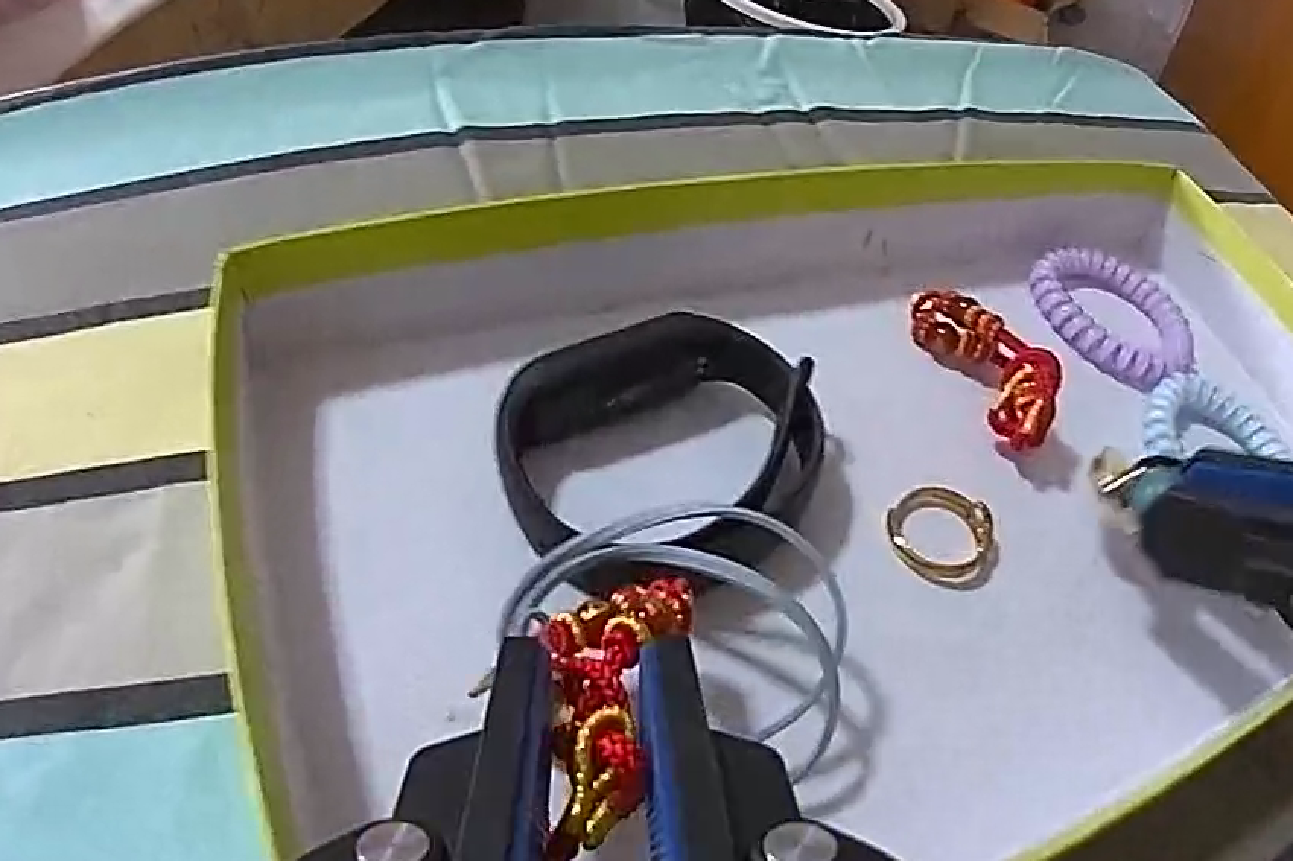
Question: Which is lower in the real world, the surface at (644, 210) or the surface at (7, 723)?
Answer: The surface at (7, 723)

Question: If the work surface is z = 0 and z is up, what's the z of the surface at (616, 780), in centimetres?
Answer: 3.1 cm

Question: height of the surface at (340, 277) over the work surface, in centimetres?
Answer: 2.0 cm

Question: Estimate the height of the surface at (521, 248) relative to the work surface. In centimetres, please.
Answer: 1.9 cm

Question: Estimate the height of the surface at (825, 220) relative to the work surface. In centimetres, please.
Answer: 1.8 cm

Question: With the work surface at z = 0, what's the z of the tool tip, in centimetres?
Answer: 2.7 cm

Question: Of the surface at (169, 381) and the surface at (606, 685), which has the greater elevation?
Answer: The surface at (606, 685)

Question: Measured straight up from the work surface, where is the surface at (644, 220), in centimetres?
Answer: 2.2 cm

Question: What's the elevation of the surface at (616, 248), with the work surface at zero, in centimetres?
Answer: 1.6 cm

